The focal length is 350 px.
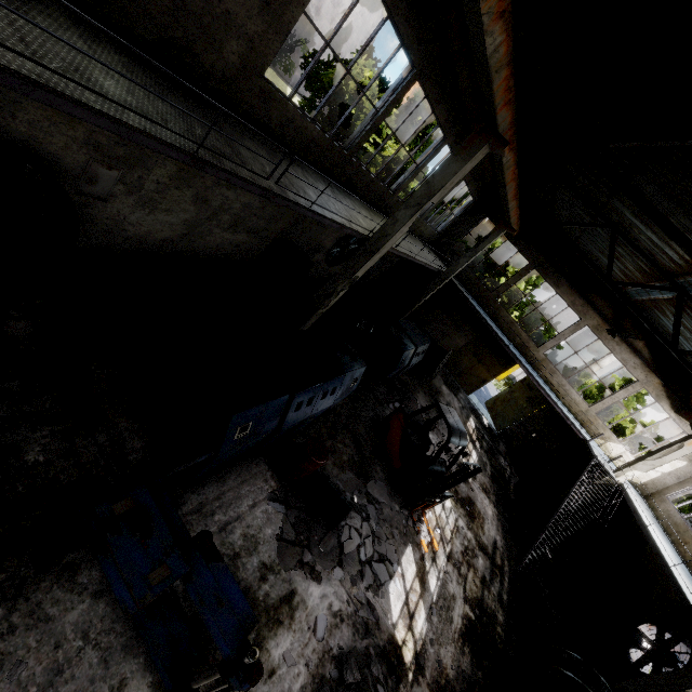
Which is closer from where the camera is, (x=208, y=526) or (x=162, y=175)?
(x=208, y=526)

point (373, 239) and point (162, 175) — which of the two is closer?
point (162, 175)

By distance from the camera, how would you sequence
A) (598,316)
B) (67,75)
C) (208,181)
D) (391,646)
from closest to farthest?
1. (67,75)
2. (391,646)
3. (208,181)
4. (598,316)

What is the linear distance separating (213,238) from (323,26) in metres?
95.7

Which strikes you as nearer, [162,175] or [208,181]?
[162,175]

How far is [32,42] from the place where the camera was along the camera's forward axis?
11.1 ft

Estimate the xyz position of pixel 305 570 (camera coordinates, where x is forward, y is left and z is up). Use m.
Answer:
(6.52, 0.76, -4.22)

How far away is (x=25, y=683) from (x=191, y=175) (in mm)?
8316

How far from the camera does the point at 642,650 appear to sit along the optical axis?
11594mm

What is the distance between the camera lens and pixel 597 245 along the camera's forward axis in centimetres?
1523

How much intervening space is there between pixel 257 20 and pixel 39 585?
8.83 metres

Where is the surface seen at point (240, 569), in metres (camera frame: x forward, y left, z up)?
(5.70, 1.74, -3.68)

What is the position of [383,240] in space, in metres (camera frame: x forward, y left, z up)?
(9.44, -1.02, 2.88)

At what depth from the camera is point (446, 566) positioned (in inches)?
379

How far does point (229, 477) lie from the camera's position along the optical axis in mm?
6609

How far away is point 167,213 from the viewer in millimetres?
8094

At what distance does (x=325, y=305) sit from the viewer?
421 inches

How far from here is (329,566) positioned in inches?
273

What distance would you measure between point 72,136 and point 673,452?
73.0ft

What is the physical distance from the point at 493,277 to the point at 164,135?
74.5 ft

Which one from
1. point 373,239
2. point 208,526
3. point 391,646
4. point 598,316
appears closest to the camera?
point 208,526

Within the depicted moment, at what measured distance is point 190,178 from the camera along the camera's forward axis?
304 inches

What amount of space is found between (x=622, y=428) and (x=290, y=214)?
1790 inches
